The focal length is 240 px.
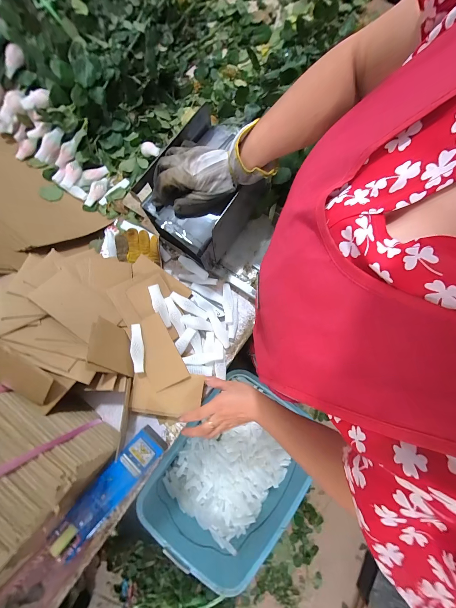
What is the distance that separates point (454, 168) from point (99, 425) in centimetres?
60.4

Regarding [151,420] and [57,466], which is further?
[151,420]

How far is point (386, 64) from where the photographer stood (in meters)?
0.263

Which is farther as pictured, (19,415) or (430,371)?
(19,415)

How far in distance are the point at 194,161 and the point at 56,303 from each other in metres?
0.344

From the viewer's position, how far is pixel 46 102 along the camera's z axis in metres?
0.540

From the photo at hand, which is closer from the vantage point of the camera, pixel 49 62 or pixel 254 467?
pixel 49 62

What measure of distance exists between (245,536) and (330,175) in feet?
4.324

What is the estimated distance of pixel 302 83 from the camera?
317mm

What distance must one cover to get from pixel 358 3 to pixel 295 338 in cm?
103.1

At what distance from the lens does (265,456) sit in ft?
3.388

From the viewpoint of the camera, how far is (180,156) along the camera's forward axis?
1.279 ft

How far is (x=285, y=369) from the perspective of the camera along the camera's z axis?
8.63 inches

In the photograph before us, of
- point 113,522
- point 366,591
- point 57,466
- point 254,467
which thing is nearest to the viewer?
point 57,466

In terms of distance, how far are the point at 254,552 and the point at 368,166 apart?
1.289m

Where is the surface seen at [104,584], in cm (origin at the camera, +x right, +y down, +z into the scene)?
(-61.4, 139.7, 120.5)

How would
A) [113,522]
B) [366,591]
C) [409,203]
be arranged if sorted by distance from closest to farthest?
[409,203]
[113,522]
[366,591]

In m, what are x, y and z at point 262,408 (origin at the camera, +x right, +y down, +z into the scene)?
(0.059, 0.178, 0.409)

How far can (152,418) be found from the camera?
51.2cm

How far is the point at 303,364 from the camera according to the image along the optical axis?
7.79 inches

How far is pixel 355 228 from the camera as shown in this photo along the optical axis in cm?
16.3

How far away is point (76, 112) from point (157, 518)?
133.5 centimetres

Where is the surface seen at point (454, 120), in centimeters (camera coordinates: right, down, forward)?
(14.0, -11.3, 14.9)
